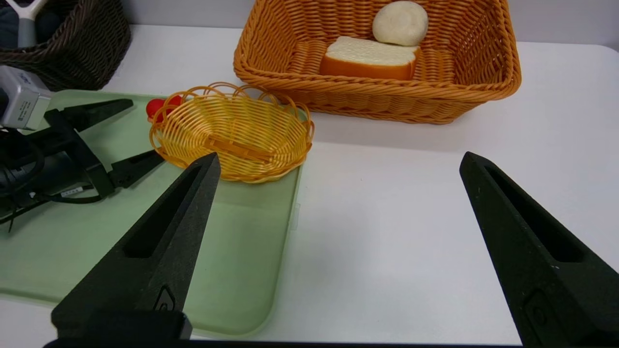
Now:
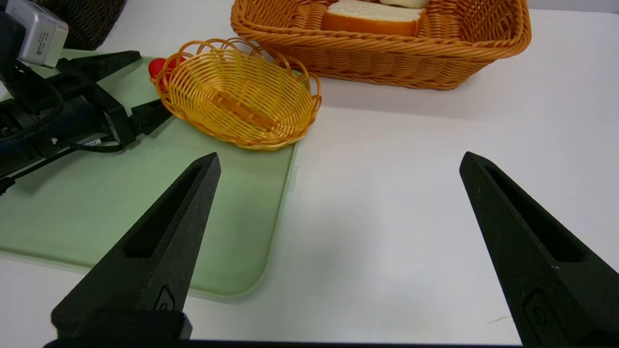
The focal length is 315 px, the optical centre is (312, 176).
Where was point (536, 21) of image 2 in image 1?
[526, 54]
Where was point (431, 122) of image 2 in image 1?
[428, 156]
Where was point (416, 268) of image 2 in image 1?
[417, 306]
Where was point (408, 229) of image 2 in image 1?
[409, 266]
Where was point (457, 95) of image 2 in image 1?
[453, 129]
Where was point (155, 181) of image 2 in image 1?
hidden
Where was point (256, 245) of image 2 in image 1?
[261, 284]
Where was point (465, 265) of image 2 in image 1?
[465, 302]
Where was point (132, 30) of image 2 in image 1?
[137, 68]
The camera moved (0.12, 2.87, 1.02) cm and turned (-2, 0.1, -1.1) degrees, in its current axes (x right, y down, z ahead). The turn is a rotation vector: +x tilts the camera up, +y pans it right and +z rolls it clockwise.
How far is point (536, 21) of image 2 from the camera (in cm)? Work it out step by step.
In image 1: (526, 54)
Lens distortion: small
With the camera's turn undone = (526, 54) rotated by (2, -0.1, 1.1) degrees = (531, 46)
Shift in y = 46 − 21 = 25 px
Pixels from centre = 46 − 176 = -130 px
Depth = (focal length × move down − pixels from centre × move ahead) ÷ shift = (315 × 2.87 − (-130) × 1.02) ÷ 25 = (904.05 − (-132.6)) ÷ 25 = 1036.65 ÷ 25 = 41.5 cm
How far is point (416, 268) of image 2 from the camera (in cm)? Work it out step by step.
In image 1: (417, 306)
Lens distortion: small
With the camera's turn undone = (417, 306) rotated by (2, -0.1, 1.1) degrees = (413, 295)
Shift in y = 295 − 268 = 27 px
Pixels from centre = 295 − 176 = 119 px
Depth = (focal length × move down − pixels from centre × move ahead) ÷ shift = (315 × 2.87 − 119 × 1.02) ÷ 27 = (904.05 − 121.38) ÷ 27 = 782.67 ÷ 27 = 29.0 cm
